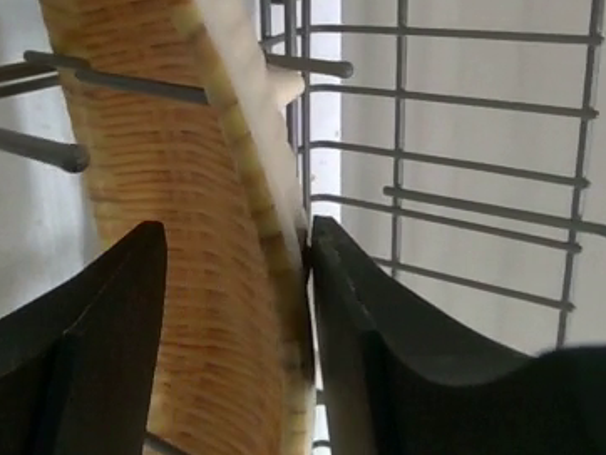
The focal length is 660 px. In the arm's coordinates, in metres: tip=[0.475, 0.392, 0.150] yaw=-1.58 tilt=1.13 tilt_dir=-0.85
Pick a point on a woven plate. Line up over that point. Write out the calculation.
Woven plate: at (141, 0)
Going straight down, the gripper lands at: (104, 205)
Gap right in the image ≈ -0.004 m
Gap up in the image ≈ 0.052 m
Image right, in the arm's axes = (cos(yaw), sin(yaw)) = (cos(-1.58), sin(-1.58)) = (-0.009, -1.000)
Image up, in the arm's axes = (-sin(yaw), cos(yaw)) = (1.000, -0.009)
Move = gap right × image right + gap up × image up = -0.004 × (-0.009, -1.000) + 0.052 × (1.000, -0.009) = (0.052, 0.004) m
Target = tip + move = (0.475, 0.392) + (0.052, 0.004) = (0.527, 0.396) m
Distance to move = √(0.052² + 0.004²) = 0.052 m
Lined up to begin with (within 0.02 m)? 0.052 ≥ 0.02, so no
